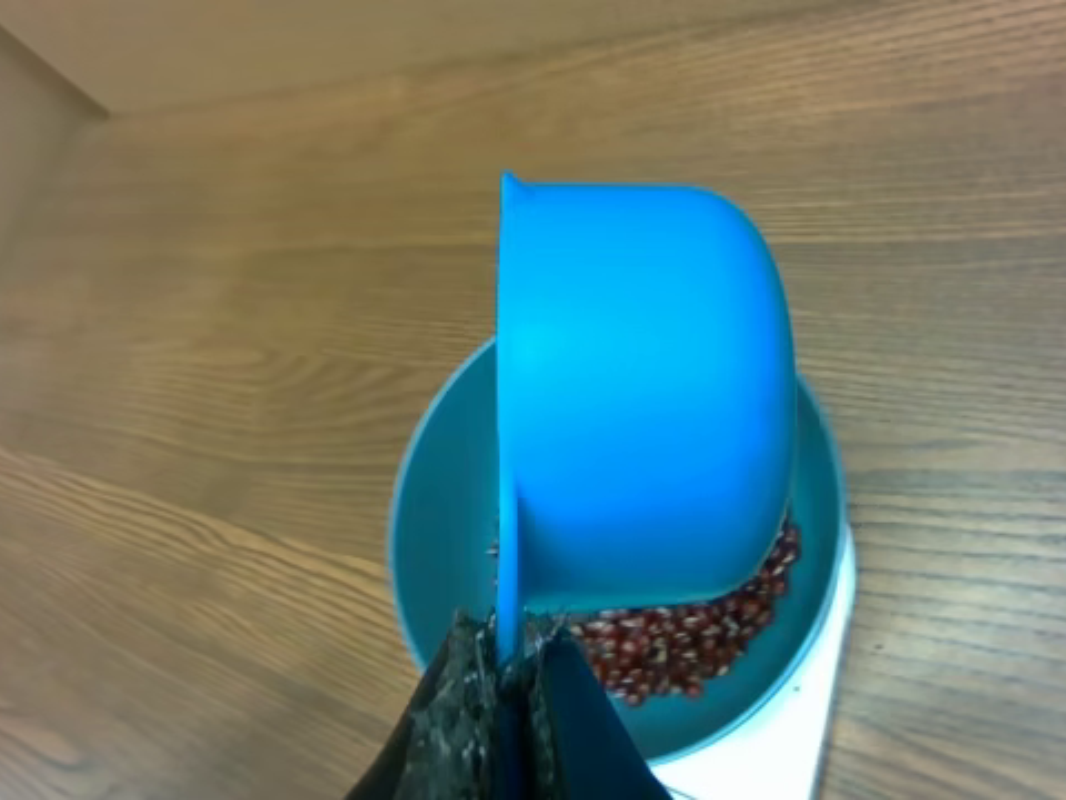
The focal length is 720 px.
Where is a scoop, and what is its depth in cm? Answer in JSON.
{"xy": [647, 370], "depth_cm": 10.5}
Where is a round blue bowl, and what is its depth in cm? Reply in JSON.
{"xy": [443, 498], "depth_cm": 30.4}
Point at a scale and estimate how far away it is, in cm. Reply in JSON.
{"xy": [773, 745], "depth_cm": 26.7}
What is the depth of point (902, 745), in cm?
26.8
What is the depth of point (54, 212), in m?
0.78
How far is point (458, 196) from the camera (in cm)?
49.5
